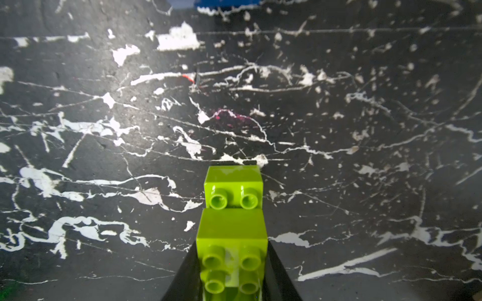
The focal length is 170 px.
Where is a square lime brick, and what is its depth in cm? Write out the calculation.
Position in the image: (233, 184)
Edge pixels: (204, 187), (262, 187)
Span in the image = 262 - 204 = 58 px
Actual span ~ 2.9 cm
Depth = focal length * actual span / span in the image = 170 * 2.9 / 58 = 8.5 cm
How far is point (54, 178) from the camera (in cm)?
11.3
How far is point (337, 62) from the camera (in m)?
0.085
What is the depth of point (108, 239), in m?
0.134
